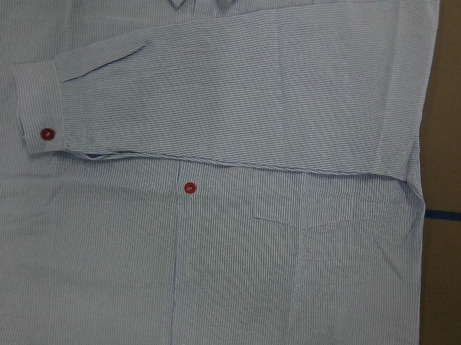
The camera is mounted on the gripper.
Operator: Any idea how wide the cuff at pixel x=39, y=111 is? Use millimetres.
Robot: 49 mm
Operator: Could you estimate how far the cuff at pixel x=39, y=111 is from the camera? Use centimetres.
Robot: About 36.8 cm.
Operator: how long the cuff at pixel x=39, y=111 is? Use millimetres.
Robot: 101 mm or so.
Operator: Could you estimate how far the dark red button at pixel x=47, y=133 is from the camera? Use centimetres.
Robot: 36.7 cm.
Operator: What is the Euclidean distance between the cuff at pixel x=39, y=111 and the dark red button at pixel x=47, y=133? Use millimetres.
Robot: It's about 27 mm.
